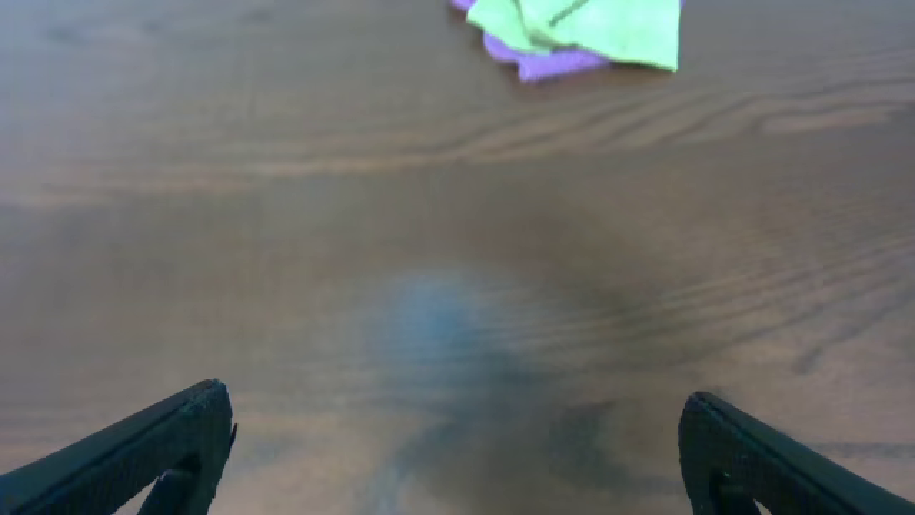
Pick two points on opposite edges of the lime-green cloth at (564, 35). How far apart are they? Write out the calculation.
True size ≈ 15.5 cm
Edge pixels: (493, 35), (678, 35)
Size in the image = 678 − 493 = 185 px
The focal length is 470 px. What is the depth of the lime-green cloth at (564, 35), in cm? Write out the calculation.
Distance from the camera = focal length × true size / size in the image = 470 × 15.5 / 185 = 39.4 cm
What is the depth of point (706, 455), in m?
0.086
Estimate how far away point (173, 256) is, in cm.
29.2
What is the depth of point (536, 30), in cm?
38.5
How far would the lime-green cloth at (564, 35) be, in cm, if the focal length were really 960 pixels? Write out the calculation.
Distance from the camera = focal length × true size / size in the image = 960 × 15.5 / 185 = 80.4 cm
